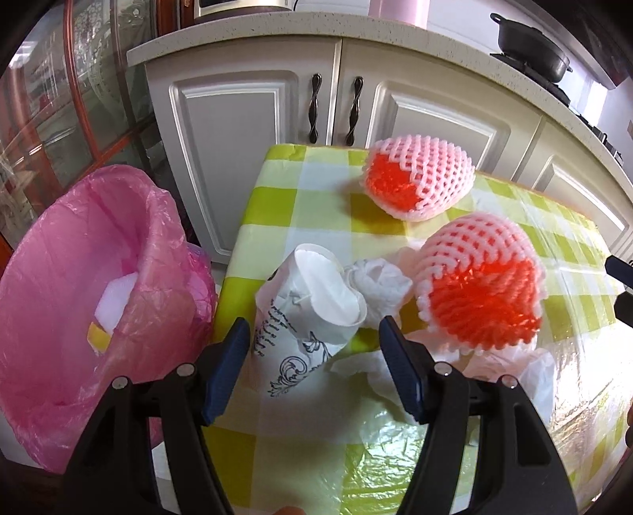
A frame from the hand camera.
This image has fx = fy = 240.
* **depth of the crumpled white wad at (380, 285) (mm):** 134
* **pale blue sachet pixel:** not in view
* **point (154, 224) observed depth (mm):** 119
* **camera-to-crushed white paper cup distance (mm):** 107
